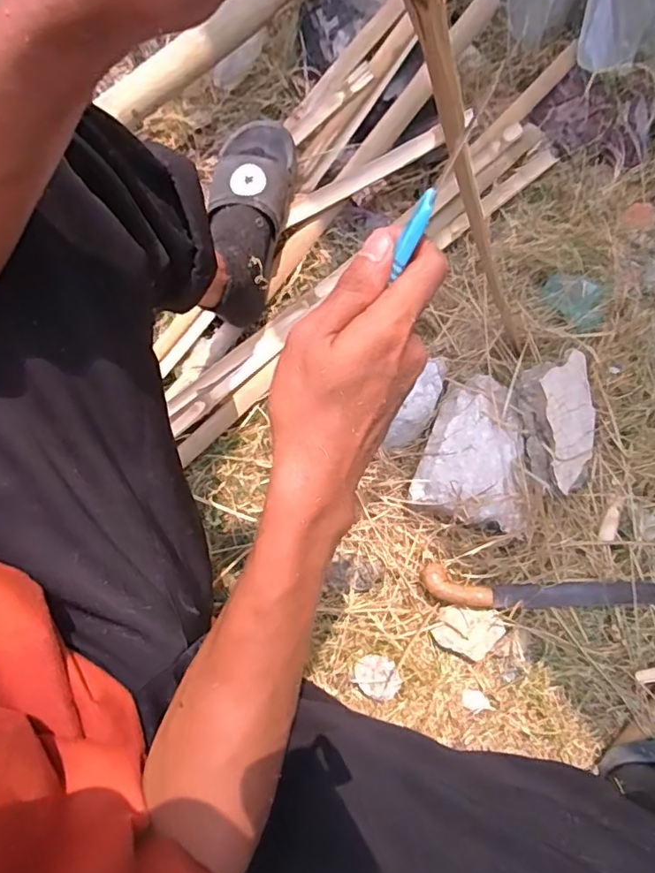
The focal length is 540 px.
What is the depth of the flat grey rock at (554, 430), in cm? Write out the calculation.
Edges: (545, 363), (568, 495)
Physical size ≈ 17.6 cm
Size in pixels = √((568 - 545)² + (495 - 363)²) = 134 px
Depth = focal length · physical size / size in pixels = 540 · 17.6 / 134 = 70.9 cm
